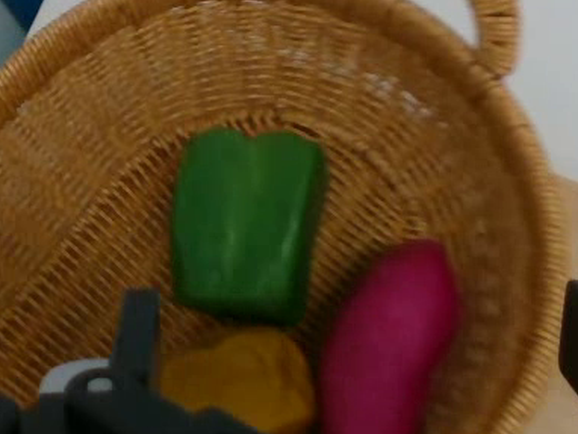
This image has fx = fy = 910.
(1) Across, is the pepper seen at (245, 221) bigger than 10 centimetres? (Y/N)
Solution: N
